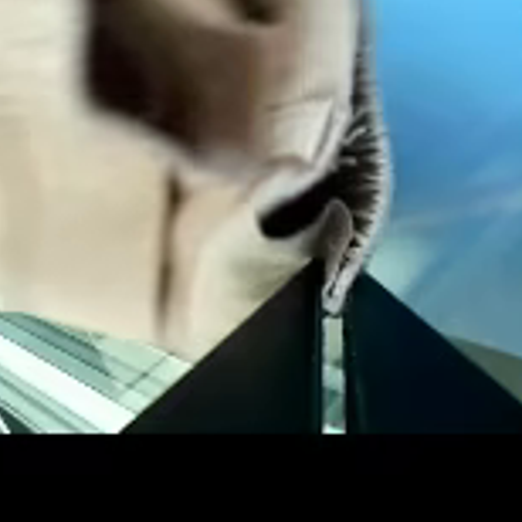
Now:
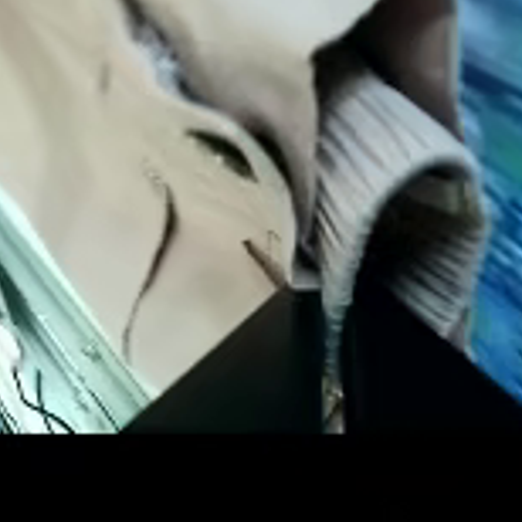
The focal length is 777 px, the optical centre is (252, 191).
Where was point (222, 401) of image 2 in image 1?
on the gripper
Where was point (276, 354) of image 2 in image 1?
on the gripper
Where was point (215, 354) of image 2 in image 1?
on the gripper
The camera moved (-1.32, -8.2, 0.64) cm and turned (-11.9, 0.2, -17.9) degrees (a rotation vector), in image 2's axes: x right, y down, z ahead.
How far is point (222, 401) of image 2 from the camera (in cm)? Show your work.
In image 1: it moves with the camera, so can't triangulate
Depth by eye ≈ 10.3 cm
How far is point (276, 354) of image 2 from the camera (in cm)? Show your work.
In image 1: it moves with the camera, so can't triangulate
Depth by eye ≈ 11.6 cm
